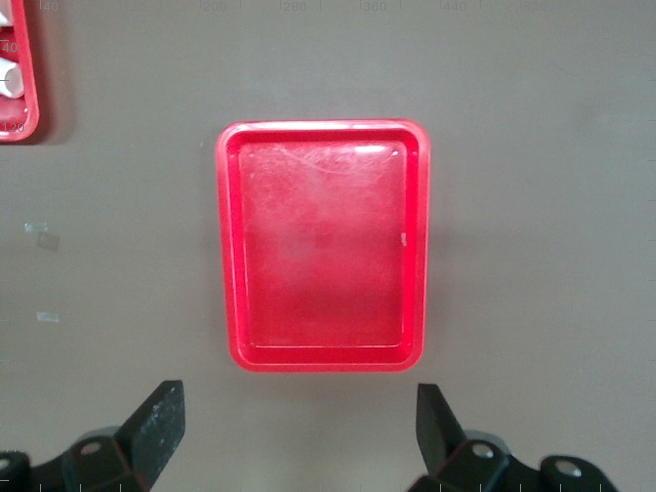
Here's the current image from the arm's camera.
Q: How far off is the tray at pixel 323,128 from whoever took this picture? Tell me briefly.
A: Somewhere near 493 millimeters.
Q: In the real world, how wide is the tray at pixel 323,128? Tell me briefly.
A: Looks like 267 millimeters.
